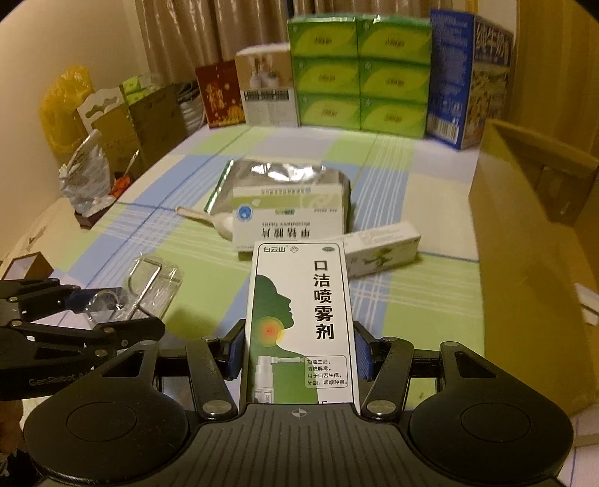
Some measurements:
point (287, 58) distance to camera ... 0.449 m.
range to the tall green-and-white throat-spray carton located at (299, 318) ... 0.129 m.
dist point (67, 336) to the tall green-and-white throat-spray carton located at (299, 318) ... 0.125 m.
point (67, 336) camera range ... 0.107 m.
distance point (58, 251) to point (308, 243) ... 1.194 m.
